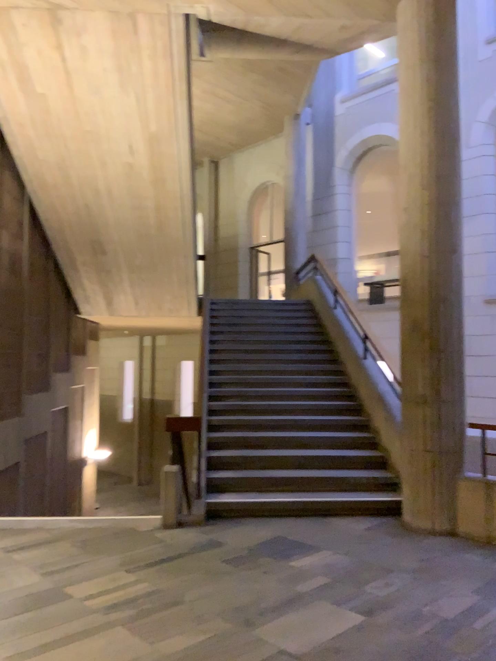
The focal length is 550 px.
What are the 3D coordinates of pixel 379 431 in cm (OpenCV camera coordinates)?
(119, 97, 494)

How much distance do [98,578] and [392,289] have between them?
3.31 m

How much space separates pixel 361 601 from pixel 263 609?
599 mm

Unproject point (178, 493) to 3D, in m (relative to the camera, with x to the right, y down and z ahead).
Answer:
(-0.61, 1.50, 4.87)

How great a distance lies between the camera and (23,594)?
11.2 feet

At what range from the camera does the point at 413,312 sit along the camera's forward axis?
189 inches

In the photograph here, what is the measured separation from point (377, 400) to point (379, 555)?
4.49ft

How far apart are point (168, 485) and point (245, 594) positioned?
1580 millimetres

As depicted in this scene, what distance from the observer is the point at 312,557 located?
4027 millimetres

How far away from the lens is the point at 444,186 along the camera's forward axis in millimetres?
4859

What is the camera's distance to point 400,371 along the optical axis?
15.9 feet

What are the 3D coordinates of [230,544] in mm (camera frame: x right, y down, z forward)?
(-133, 1734, 4316)

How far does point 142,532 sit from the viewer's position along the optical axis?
4.64 metres

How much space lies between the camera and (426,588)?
351 centimetres

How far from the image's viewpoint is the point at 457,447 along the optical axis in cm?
464

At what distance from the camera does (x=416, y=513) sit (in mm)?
4719

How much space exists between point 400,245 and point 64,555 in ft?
12.2
